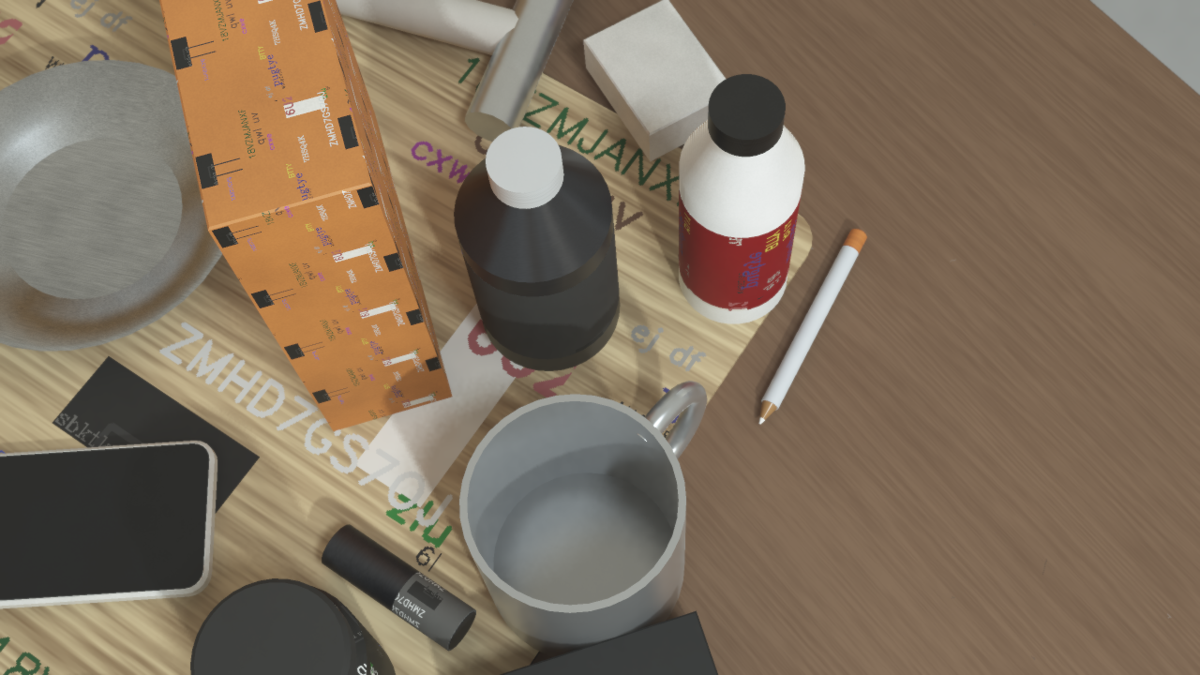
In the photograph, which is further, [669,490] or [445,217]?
[445,217]

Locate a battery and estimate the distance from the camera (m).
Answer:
[398, 587], 0.639 m

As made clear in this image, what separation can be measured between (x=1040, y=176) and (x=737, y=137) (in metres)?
0.229

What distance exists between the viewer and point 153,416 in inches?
27.48

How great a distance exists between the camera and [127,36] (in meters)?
0.785

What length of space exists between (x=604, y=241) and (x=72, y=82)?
0.316 metres

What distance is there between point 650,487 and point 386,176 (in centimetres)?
18.3

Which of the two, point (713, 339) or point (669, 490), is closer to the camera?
point (669, 490)

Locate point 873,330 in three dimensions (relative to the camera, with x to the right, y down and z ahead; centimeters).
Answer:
(13.0, -0.3, 70.2)

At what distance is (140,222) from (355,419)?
15.8 centimetres

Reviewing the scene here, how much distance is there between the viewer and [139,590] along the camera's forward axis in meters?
0.656

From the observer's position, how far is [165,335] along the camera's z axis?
715 mm

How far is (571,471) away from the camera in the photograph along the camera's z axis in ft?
2.195

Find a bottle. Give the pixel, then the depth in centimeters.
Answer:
(739,202), 60.1 centimeters

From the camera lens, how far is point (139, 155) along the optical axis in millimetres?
751

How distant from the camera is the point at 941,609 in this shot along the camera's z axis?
64.8 centimetres

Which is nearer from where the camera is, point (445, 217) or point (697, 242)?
point (697, 242)

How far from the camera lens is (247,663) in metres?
0.552

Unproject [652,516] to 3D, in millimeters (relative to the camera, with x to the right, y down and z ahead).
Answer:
(23, 80, 664)
